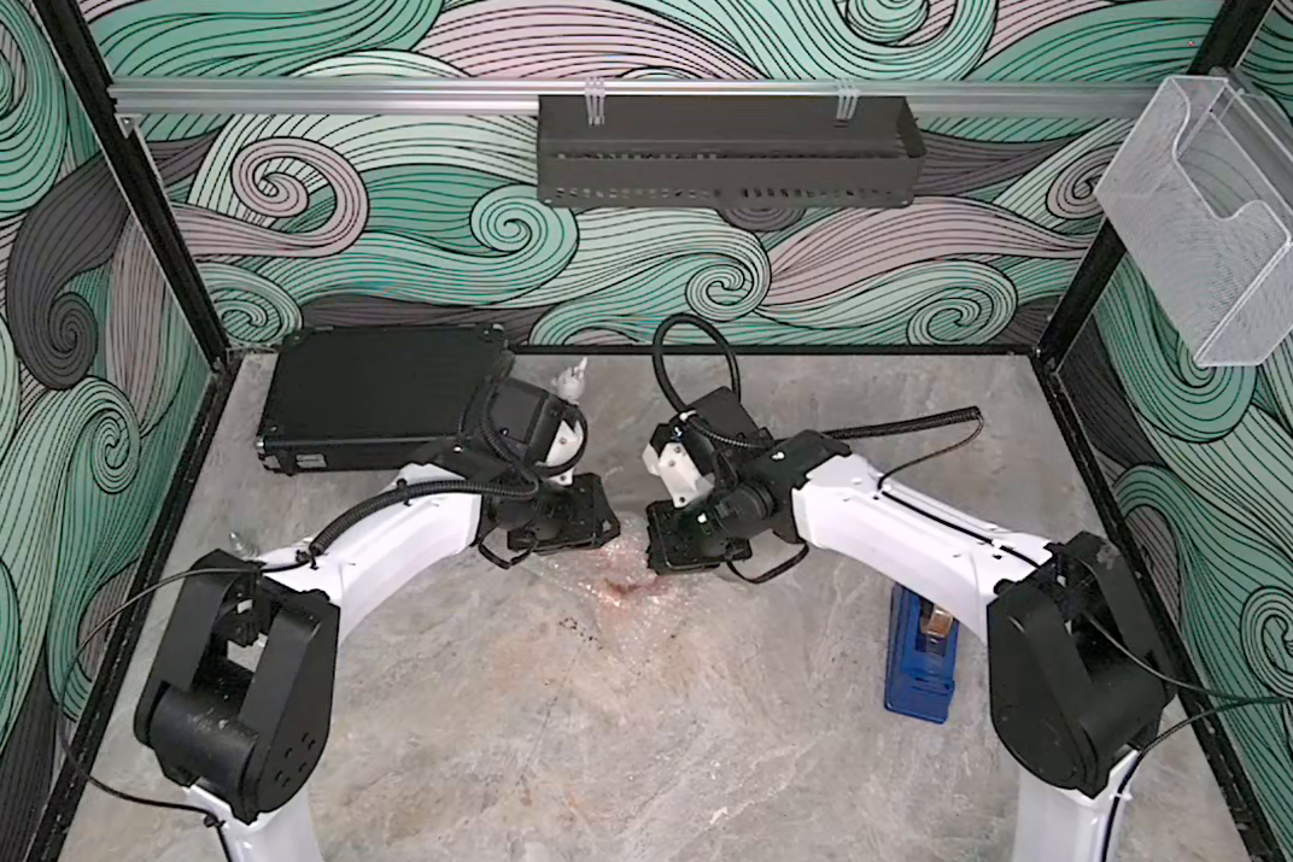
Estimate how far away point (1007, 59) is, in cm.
95.6
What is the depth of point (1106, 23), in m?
0.93
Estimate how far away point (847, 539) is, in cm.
62.4
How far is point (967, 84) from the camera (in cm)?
97.4
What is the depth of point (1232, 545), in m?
0.94
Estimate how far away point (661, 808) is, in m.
0.84
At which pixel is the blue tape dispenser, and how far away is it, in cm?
(919, 679), 85.8 cm
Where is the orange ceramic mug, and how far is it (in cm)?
(618, 586), 88.2 cm
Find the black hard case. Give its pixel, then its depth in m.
(350, 382), 1.134 m
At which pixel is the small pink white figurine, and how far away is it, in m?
(569, 383), 1.098 m
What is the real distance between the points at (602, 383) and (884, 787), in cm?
59.5
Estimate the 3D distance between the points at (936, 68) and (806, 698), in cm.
69.9
